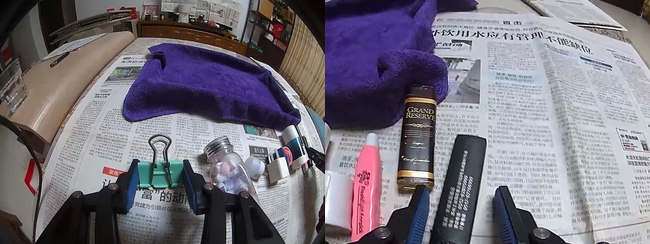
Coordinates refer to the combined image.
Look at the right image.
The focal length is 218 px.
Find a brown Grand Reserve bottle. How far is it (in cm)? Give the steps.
Pixel: (419, 139)
Opposite edges: (400, 138), (434, 139)
Size in pixels = √((434 − 400)² + (139 − 138)²) = 34 px
Physical size ≈ 2.2 cm
Distance = focal length × physical size ÷ size in pixels = 218 × 2.2 ÷ 34 = 14.1 cm
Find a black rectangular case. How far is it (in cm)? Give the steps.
Pixel: (459, 199)
Opposite edges: (440, 197), (476, 204)
Size in pixels = √((476 − 440)² + (204 − 197)²) = 37 px
Physical size ≈ 2.1 cm
Distance = focal length × physical size ÷ size in pixels = 218 × 2.1 ÷ 37 = 12.4 cm
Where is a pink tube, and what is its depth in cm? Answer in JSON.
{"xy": [367, 182], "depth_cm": 12.0}
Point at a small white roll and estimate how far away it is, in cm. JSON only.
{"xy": [328, 202], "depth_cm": 9.7}
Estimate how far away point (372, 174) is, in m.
0.123
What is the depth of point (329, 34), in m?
0.239
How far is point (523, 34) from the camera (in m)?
0.229
